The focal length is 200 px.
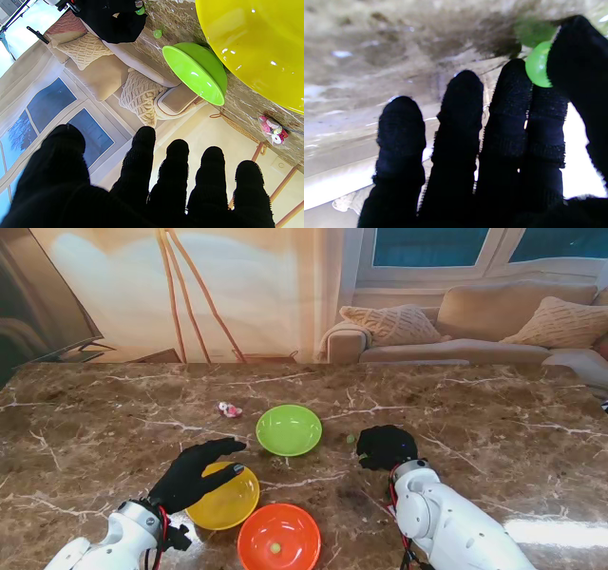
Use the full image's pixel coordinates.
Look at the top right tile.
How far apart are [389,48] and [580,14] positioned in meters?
0.069

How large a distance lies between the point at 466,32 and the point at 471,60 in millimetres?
24

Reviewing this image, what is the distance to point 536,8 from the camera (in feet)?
0.199

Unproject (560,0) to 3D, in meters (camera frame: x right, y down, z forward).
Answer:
(0.033, -0.036, 0.059)

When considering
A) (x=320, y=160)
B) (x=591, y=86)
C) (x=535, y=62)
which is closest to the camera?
(x=591, y=86)

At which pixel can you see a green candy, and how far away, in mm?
[536, 63], 83 mm

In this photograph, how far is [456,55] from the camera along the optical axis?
0.269ft

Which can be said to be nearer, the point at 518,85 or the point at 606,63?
the point at 606,63

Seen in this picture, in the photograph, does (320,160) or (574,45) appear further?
(320,160)

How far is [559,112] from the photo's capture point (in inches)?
3.91

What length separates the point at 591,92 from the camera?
0.187 ft

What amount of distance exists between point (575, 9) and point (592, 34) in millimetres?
11

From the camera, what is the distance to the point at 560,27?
70 millimetres

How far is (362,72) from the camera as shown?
0.077 meters

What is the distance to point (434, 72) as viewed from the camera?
0.093m

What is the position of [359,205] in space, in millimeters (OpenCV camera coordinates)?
(-162, 156, 350)

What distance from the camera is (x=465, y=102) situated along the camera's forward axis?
3.39 inches
